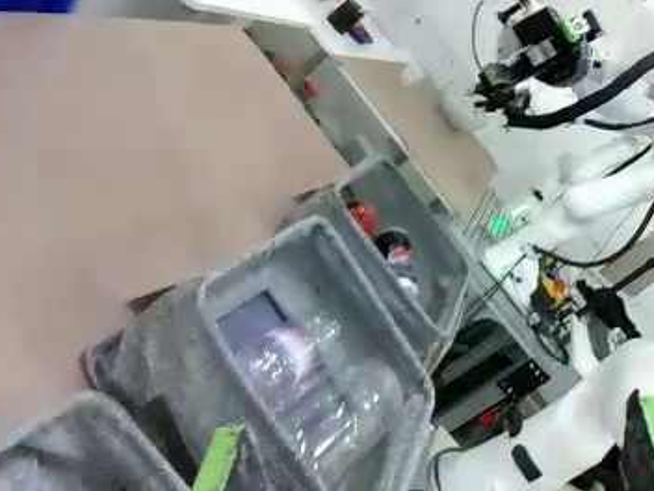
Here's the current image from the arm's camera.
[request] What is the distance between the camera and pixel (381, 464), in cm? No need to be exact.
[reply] 56
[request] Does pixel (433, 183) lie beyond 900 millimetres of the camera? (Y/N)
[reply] Y
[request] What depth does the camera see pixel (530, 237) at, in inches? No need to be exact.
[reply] 76
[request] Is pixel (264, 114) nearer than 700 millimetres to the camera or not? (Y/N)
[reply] N
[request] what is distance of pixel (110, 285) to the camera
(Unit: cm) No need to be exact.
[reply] 52
